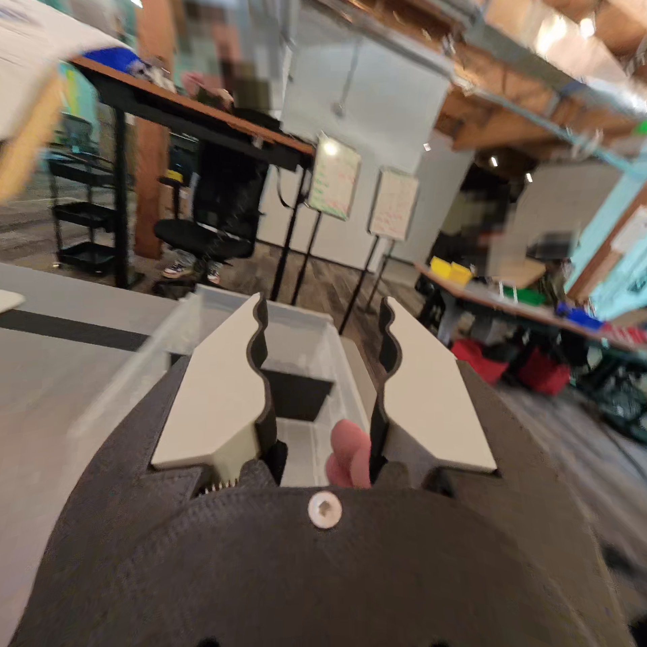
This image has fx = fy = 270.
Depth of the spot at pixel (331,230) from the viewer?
Around 4.46 metres.
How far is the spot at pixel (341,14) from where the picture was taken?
Around 3.10 metres.
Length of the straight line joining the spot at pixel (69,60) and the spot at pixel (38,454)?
Around 1.65 metres.
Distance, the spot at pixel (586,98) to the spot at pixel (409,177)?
Around 3.03 metres.
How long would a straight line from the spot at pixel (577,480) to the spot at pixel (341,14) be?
Around 4.89 metres.
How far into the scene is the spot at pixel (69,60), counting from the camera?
Around 1.10 metres.
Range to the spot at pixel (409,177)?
Around 1.43 metres.
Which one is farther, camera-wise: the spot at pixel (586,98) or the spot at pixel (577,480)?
The spot at pixel (586,98).
